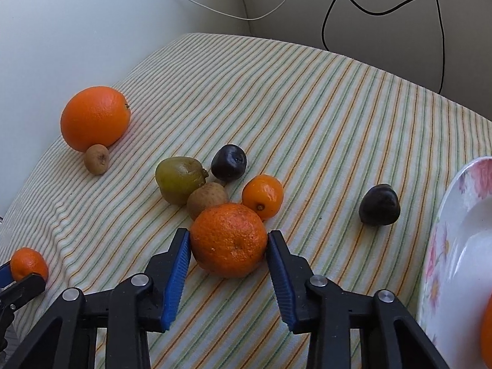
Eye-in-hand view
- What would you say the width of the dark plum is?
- 2.6 cm.
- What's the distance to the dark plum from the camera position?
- 15.0 cm.
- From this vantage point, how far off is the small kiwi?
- 18.8 cm.
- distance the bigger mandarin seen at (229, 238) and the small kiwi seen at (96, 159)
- 15.2 cm.
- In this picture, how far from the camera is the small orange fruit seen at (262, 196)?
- 12.5 cm.
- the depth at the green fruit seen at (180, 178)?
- 14.4 cm.
